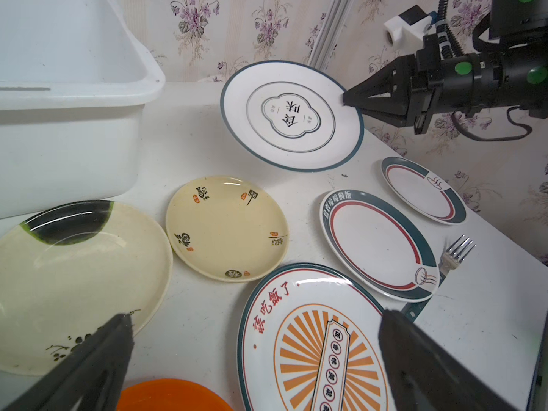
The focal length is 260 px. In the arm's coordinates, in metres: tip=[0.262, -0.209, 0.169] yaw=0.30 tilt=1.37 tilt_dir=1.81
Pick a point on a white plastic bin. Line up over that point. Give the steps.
White plastic bin: pixel (34, 95)
Going straight down, the gripper lands: below the picture
Offset right in the picture ≈ -0.152 m
Offset up in the picture ≈ 0.129 m
Picture right, in the arm's axes = (cos(yaw), sin(yaw)) = (cos(0.30), sin(0.30)) = (0.955, 0.296)
Picture up, in the arm's axes = (-sin(yaw), cos(yaw)) = (-0.296, 0.955)
Move = offset right * picture right + offset up * picture up = -0.152 * (0.955, 0.296) + 0.129 * (-0.296, 0.955) = (-0.183, 0.078) m
Goal = tip + move = (0.262, -0.209) + (-0.183, 0.078) = (0.079, -0.131) m
Length of the move = sqrt((-0.183)^2 + 0.078^2) = 0.199 m
Lined up before moving (within 0.02 m)? 0.199 >= 0.02, so no
